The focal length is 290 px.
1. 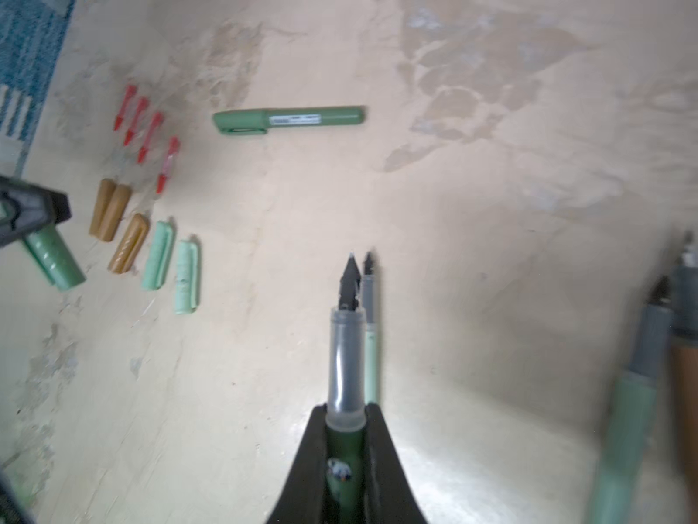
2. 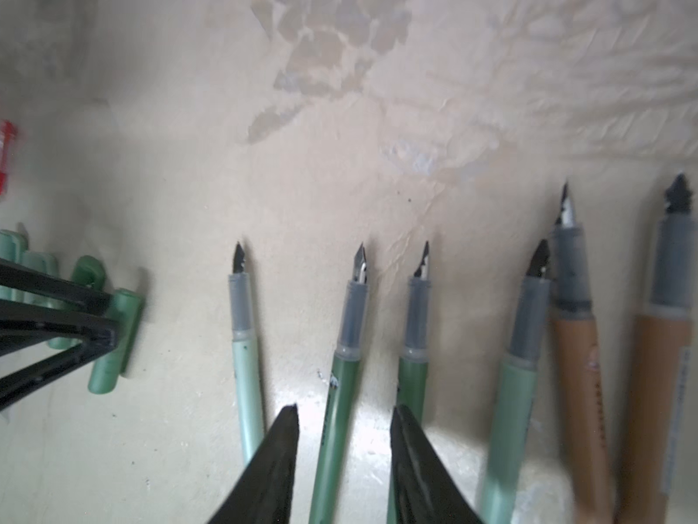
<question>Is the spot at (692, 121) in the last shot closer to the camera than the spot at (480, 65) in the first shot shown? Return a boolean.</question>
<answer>true</answer>
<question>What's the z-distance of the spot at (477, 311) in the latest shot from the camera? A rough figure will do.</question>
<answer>0.12 meters</answer>
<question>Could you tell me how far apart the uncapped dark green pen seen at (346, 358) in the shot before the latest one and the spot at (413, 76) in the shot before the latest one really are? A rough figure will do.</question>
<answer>0.18 meters</answer>
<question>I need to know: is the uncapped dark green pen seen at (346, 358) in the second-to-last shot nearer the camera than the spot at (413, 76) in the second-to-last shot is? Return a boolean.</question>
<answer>true</answer>
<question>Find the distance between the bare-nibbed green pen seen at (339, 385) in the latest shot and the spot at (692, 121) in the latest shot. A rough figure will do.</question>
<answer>0.16 meters</answer>
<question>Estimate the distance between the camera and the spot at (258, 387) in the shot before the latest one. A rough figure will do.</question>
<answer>0.21 meters</answer>
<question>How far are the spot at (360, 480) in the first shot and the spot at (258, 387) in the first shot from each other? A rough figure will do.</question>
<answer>0.14 meters</answer>
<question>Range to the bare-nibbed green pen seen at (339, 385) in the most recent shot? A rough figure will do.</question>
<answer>0.13 meters</answer>
